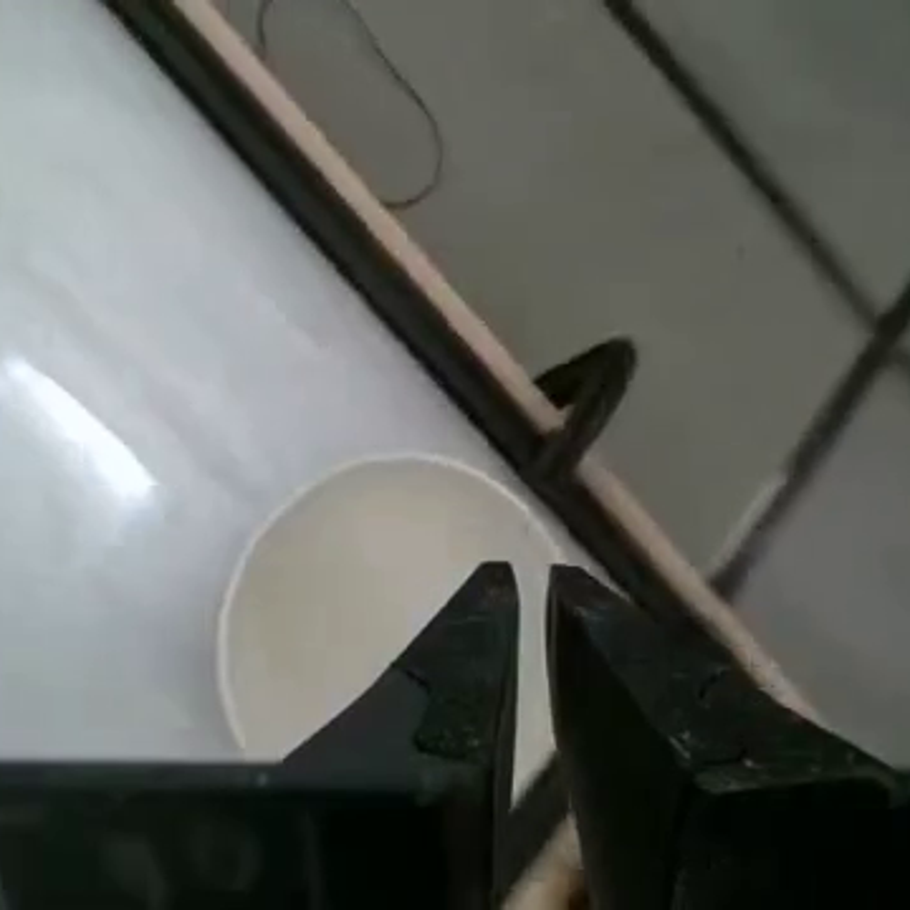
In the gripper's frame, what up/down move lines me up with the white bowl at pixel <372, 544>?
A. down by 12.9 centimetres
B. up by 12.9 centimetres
A. down by 12.9 centimetres
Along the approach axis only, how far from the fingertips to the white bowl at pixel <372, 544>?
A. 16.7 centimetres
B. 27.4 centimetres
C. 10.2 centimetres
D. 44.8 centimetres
B. 27.4 centimetres
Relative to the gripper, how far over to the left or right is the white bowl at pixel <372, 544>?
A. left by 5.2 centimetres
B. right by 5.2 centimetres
A. left by 5.2 centimetres
